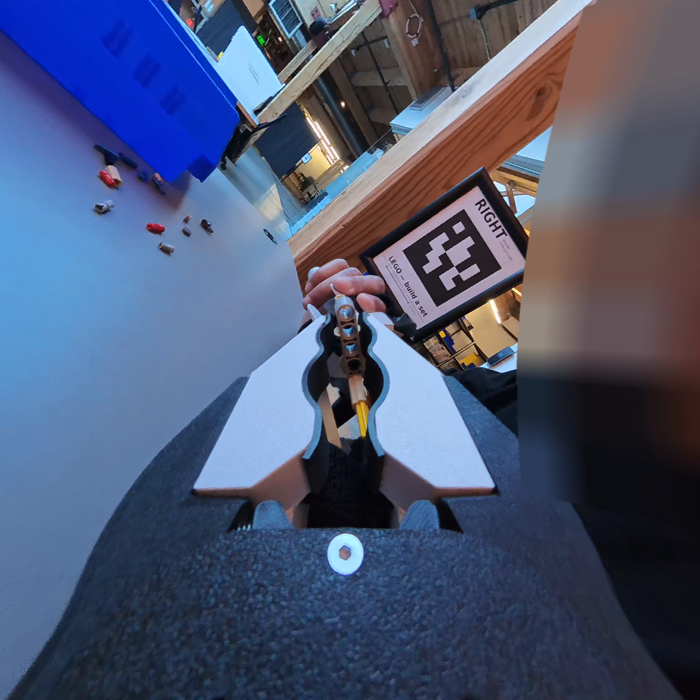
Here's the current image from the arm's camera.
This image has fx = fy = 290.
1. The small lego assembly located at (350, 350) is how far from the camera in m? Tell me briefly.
Estimated at 0.132 meters.
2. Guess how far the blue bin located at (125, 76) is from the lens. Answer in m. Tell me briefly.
0.250 meters.
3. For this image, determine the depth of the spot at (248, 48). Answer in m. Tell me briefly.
I'd estimate 2.964 meters.
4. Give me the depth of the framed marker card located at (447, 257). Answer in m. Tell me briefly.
Somewhere near 0.638 meters.
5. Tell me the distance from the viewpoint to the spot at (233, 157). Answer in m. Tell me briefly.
2.858 meters from the camera.
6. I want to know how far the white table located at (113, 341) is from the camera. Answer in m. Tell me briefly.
Roughly 0.147 meters.
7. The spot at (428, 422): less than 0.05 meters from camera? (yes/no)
No
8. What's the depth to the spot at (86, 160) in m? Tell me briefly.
Somewhere near 0.216 meters.
